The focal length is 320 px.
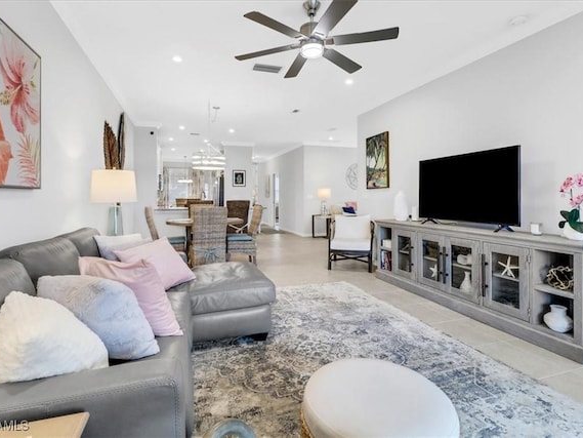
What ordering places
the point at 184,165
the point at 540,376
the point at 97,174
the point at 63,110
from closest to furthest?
1. the point at 540,376
2. the point at 63,110
3. the point at 97,174
4. the point at 184,165

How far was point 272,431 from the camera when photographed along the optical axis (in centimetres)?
157

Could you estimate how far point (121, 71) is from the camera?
402 cm

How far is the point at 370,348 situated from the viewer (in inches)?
96.8

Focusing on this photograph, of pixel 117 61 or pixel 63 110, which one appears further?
pixel 117 61

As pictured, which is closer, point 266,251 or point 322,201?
point 266,251

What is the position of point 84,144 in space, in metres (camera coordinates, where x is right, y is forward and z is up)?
(-2.16, 3.28, 0.78)

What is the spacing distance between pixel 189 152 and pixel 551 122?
10.5 metres

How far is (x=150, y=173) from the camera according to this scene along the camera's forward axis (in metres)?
7.08

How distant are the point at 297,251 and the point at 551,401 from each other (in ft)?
17.0

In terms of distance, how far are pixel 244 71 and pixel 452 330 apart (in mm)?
3725

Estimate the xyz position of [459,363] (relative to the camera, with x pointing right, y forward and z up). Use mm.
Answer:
(1170, 2238, -1007)

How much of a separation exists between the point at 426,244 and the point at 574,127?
1.73 meters

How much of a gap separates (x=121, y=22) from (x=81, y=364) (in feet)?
10.1

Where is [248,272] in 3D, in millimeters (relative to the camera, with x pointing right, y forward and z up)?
(-376, 2769, -465)

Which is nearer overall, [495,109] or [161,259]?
[161,259]

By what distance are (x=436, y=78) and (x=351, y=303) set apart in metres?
3.04

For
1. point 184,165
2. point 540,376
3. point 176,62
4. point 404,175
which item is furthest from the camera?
point 184,165

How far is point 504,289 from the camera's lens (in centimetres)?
294

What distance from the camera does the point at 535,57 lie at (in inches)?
118

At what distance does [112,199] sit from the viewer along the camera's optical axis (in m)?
3.20

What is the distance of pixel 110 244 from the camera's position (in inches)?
99.8

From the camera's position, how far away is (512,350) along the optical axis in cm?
249
